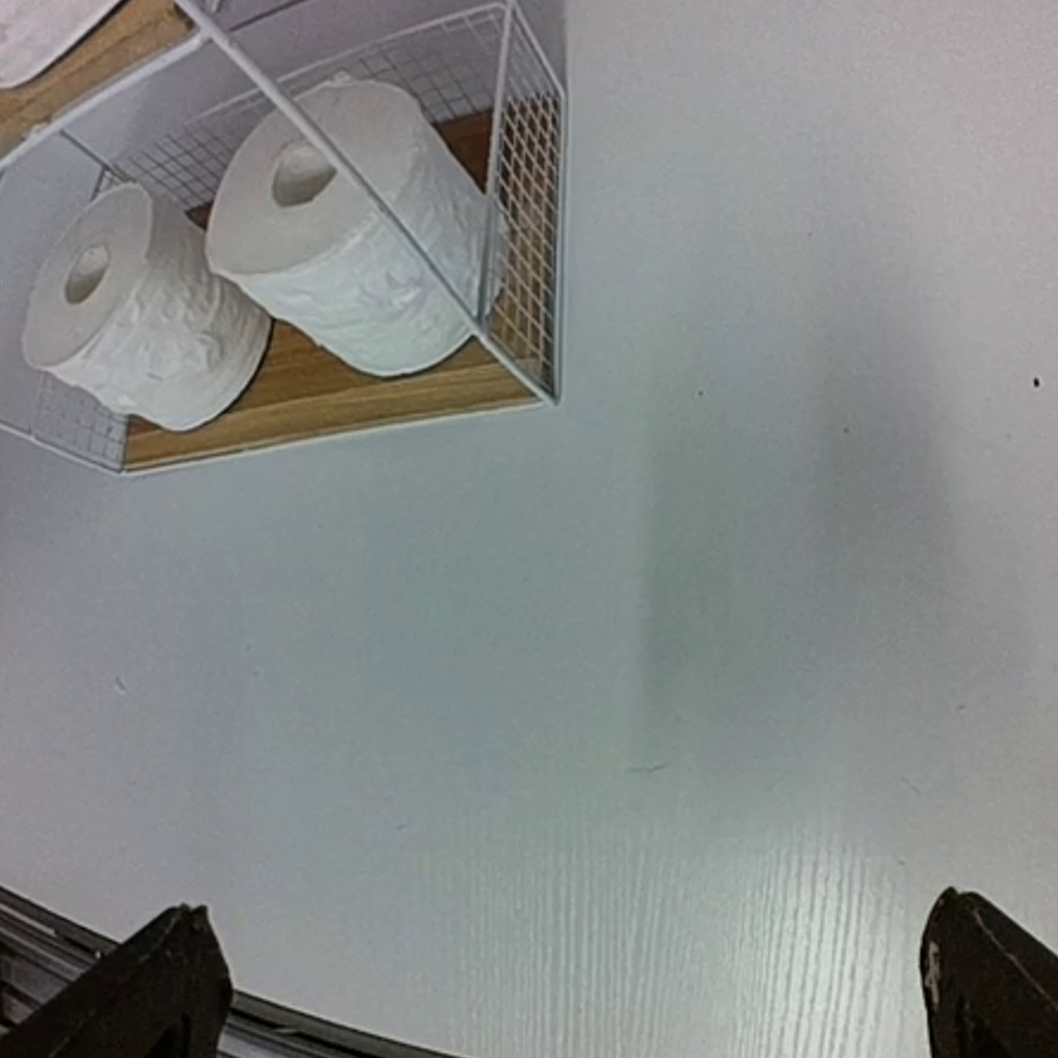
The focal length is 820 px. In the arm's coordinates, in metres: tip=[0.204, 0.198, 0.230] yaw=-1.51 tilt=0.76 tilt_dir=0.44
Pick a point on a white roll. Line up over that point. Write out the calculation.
White roll: at (131, 322)
Going straight down, the gripper lands at: (768, 805)
Offset right in the picture ≈ -0.271 m
Offset up in the picture ≈ 0.222 m
Picture right, in the arm's axes = (cos(yaw), sin(yaw)) = (cos(-1.51), sin(-1.51)) = (0.061, -0.998)
Picture up, in the arm's axes = (-sin(yaw), cos(yaw)) = (0.998, 0.061)
Move = offset right × picture right + offset up × picture up = -0.271 × (0.061, -0.998) + 0.222 × (0.998, 0.061) = (0.205, 0.284) m
Goal = tip + move = (0.204, 0.198) + (0.205, 0.284) = (0.409, 0.482) m
Distance to move = √(0.205² + 0.284²) = 0.350 m
Lined up to begin with (within 0.02 m)? 0.350 ≥ 0.02, so no
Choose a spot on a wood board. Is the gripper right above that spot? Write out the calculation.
Wood board: at (300, 393)
Going straight down, the gripper lands at: (768, 805)
Offset right in the picture ≈ -0.230 m
Offset up in the picture ≈ 0.210 m
Picture right, in the arm's axes = (cos(yaw), sin(yaw)) = (cos(-1.51), sin(-1.51)) = (0.061, -0.998)
Picture up, in the arm's axes = (-sin(yaw), cos(yaw)) = (0.998, 0.061)
Move = offset right × picture right + offset up × picture up = -0.230 × (0.061, -0.998) + 0.210 × (0.998, 0.061) = (0.196, 0.242) m
Goal = tip + move = (0.204, 0.198) + (0.196, 0.242) = (0.400, 0.440) m
Distance to move = √(0.196² + 0.242²) = 0.311 m
Lined up (within 0.02 m)? 0.311 ≥ 0.02, so no
